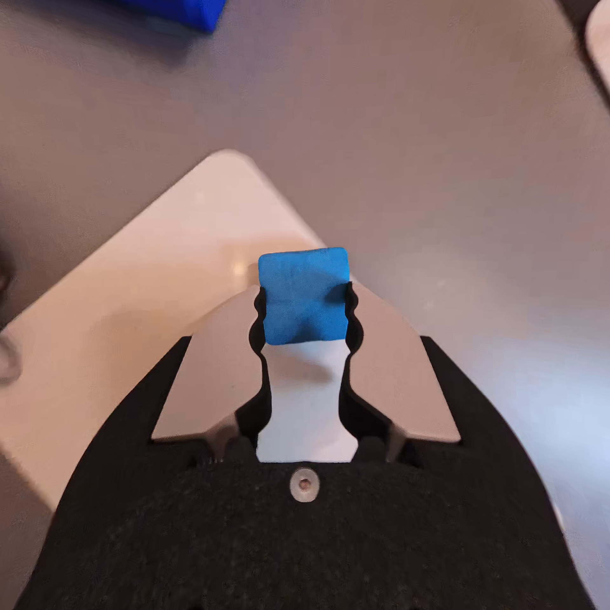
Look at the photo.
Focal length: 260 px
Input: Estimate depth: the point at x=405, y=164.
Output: I'd say 0.162 metres.
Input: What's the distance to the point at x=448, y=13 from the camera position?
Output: Depth: 0.163 metres.
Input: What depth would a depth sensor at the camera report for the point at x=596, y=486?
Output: About 0.157 metres from the camera.
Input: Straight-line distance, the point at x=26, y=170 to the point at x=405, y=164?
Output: Close to 0.240 metres.
